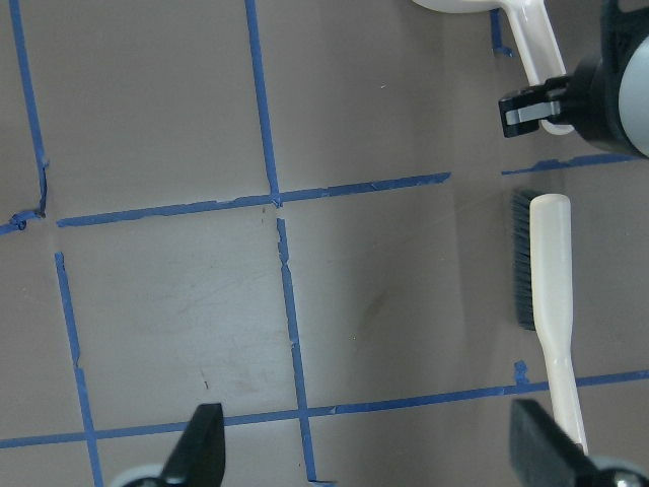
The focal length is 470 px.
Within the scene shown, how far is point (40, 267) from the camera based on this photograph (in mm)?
510

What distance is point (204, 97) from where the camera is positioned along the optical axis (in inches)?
18.80

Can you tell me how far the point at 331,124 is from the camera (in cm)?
48.2

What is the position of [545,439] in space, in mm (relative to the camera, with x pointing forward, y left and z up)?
(122, -55, -50)

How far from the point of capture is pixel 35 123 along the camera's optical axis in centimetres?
48.2

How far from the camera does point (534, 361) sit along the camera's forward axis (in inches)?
20.58

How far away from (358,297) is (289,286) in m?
0.07

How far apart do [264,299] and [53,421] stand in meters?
0.28

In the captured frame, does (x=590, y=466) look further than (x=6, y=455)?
No

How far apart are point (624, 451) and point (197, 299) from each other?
0.51 meters

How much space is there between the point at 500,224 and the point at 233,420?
362 mm

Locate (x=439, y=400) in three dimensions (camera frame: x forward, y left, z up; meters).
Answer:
(0.530, -0.119, -0.173)

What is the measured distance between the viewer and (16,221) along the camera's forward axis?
1.645ft

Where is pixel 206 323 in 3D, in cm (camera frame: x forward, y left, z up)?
(51.8, 13.8, -8.5)

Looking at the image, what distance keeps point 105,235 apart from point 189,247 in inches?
3.50

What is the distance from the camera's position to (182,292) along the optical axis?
51.3 centimetres

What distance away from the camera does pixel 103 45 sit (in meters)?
0.47

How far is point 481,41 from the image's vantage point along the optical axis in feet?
1.53

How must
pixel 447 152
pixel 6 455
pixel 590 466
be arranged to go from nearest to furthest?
pixel 590 466 → pixel 447 152 → pixel 6 455

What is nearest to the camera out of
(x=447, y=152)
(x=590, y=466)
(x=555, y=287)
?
(x=590, y=466)

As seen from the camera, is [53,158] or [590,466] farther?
[53,158]

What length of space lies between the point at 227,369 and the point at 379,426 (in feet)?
0.60

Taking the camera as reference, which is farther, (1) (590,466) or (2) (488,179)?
(2) (488,179)
